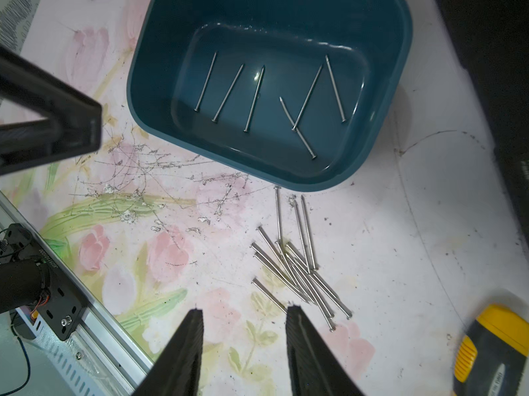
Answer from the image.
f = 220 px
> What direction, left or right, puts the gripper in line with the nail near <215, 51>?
left
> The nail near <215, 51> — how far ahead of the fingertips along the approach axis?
256 mm
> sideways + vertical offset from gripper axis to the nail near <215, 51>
36 mm to the left, then 112 mm up
